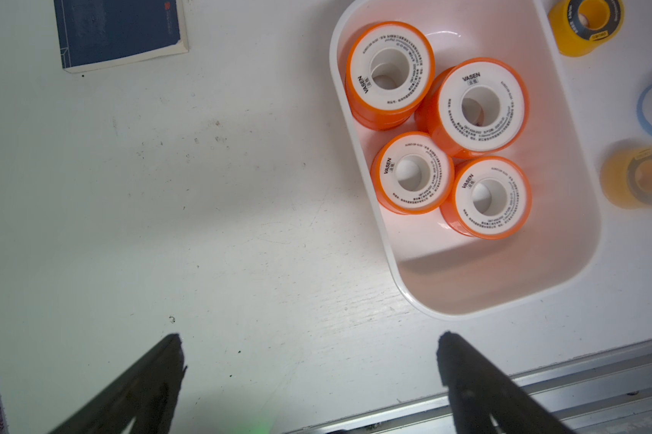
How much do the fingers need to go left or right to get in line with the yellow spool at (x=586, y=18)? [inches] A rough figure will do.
10in right.

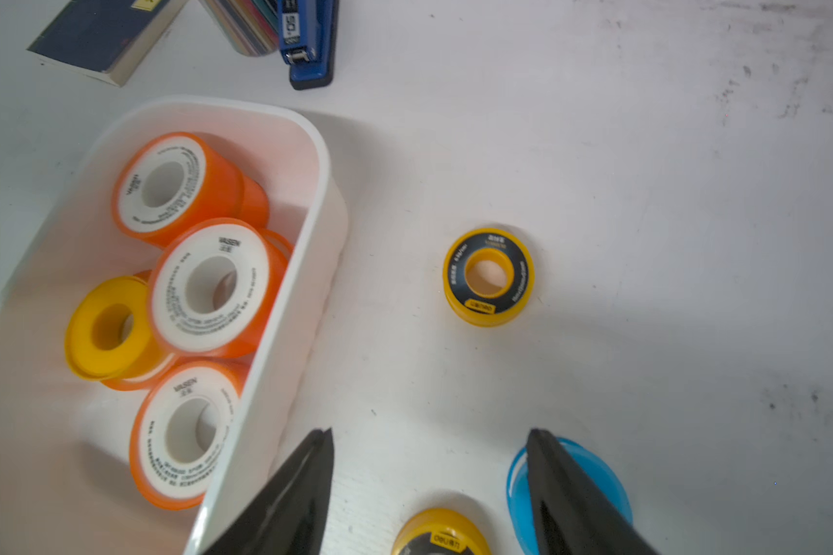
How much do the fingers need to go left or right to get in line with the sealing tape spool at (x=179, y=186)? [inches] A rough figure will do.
6in left.

